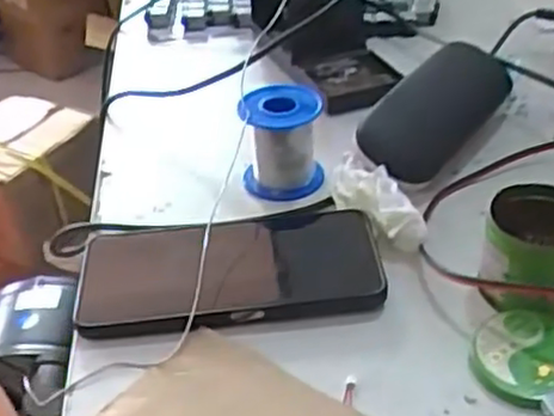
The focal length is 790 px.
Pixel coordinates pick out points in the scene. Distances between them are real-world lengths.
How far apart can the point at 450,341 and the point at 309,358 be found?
7.2cm

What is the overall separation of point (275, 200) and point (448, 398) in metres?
0.187

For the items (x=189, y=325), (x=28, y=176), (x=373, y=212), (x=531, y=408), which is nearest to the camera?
(x=531, y=408)

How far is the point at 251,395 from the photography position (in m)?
0.377

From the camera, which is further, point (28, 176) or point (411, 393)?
point (28, 176)

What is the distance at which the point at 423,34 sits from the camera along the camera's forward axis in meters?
0.676

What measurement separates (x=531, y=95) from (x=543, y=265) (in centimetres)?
23.5

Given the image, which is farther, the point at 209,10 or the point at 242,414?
the point at 209,10

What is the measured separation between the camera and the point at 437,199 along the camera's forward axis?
1.610 ft

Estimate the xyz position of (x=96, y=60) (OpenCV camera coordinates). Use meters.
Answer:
(-0.521, -0.425, 2.284)

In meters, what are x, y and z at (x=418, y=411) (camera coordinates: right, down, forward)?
(0.065, 0.094, 0.361)

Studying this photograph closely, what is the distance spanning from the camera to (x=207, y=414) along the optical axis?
370 millimetres

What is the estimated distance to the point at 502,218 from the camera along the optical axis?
407 millimetres

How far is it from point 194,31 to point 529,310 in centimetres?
44.3

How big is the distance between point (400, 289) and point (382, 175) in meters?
0.076

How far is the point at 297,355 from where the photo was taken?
40.1 cm

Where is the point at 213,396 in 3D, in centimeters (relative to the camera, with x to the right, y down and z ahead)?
(-3.1, 9.0, 37.9)

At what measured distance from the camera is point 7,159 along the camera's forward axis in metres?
1.386

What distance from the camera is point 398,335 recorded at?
1.331 ft

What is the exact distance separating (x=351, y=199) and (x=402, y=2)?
1.032ft

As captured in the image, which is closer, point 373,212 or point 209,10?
point 373,212

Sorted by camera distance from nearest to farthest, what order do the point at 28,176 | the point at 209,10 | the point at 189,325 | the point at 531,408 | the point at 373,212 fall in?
the point at 531,408 < the point at 189,325 < the point at 373,212 < the point at 209,10 < the point at 28,176

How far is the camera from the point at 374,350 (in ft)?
1.307
